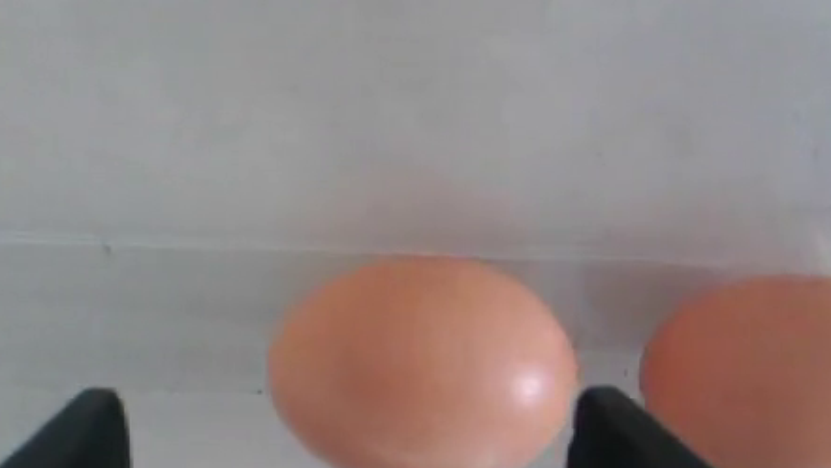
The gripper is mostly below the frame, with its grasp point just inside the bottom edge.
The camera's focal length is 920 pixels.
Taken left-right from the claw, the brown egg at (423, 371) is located 1.3 cm right.
